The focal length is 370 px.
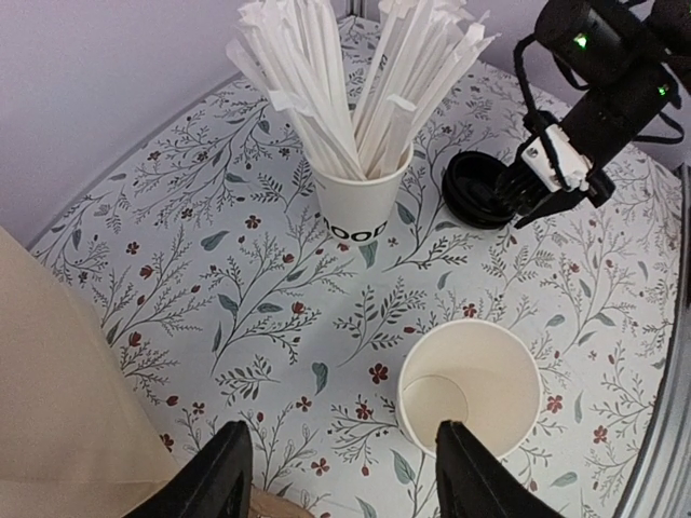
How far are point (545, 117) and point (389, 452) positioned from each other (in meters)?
0.326

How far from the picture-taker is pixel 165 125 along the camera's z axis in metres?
0.471

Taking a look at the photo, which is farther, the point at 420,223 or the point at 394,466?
the point at 420,223

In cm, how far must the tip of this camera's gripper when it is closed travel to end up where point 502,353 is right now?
16.0

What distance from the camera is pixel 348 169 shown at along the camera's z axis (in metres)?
0.296

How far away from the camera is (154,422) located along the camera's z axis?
0.897ft

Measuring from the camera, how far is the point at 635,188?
0.418m

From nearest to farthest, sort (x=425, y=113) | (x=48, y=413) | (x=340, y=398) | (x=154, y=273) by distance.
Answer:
(x=48, y=413) < (x=425, y=113) < (x=340, y=398) < (x=154, y=273)

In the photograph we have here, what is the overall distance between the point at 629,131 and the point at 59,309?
18.84 inches

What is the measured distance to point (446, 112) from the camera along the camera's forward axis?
47.7cm

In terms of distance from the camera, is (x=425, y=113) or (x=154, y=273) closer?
(x=425, y=113)

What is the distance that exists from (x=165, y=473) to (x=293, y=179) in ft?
1.060

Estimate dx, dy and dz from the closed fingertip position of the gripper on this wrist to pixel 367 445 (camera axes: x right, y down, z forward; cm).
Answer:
(2.0, 10.3, 17.7)

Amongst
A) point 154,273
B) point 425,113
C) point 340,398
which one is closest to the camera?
point 425,113

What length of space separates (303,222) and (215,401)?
197mm

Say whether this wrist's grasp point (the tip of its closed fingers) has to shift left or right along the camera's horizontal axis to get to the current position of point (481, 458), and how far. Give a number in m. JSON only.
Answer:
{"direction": "right", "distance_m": 0.031}

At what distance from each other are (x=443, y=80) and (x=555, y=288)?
0.811ft

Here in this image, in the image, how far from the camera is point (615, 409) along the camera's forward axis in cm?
27.1

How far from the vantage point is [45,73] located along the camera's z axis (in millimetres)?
294

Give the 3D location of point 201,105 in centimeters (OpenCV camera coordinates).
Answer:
(-21.0, -22.1, 49.0)

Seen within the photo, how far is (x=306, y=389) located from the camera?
29.5cm

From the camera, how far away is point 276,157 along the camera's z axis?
429 millimetres

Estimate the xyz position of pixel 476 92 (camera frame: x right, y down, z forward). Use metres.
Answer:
(0.207, -0.250, 0.507)

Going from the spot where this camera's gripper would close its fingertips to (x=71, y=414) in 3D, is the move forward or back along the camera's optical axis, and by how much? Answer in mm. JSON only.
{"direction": "forward", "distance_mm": 66}

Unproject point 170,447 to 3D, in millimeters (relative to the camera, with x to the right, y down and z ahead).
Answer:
(-148, 167, 263)

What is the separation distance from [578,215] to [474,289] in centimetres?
18.8

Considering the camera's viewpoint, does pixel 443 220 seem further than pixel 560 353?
Yes
